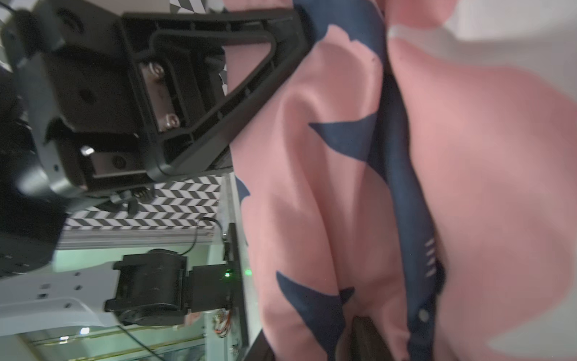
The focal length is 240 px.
Question: Need depth of point (143, 273) from the camera. (Unit: centimetres) Leave out the unit.
Answer: 36.6

Question: How long would a straight line from the shorts near (483, 149) to point (138, 110) be in centimetres? Leave out the unit.
Answer: 12.3

Question: Determine the distance from point (143, 273) to point (246, 130). (Unit: centimetres) Leave out the unit.
Answer: 36.3

Question: If I'm looking through this camera, how far away is the shorts near (483, 149) in centimetres? Leave out the unit.
Answer: 5.3

Question: What's the camera depth reading for point (138, 110) in centimetres? Leave out the unit.
Answer: 10.7

Question: Tell me the distance from the camera to point (246, 130). (Unit: centimetres) Leave out the unit.
Answer: 10.3

Question: Point (211, 125) is how far from the camera in centimetres? Leave out the unit.
Answer: 10.5

